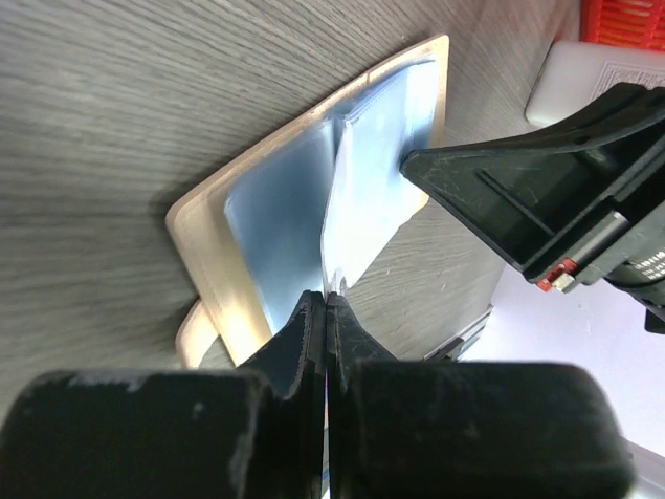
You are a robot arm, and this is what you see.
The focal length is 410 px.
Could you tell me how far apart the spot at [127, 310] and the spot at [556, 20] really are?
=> 420 millimetres.
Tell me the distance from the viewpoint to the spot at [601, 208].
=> 184 millimetres.
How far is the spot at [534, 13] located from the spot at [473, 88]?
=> 103 millimetres.
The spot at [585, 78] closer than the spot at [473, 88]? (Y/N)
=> N.
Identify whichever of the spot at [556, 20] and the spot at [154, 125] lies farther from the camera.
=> The spot at [556, 20].
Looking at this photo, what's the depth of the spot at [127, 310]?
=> 122 millimetres.
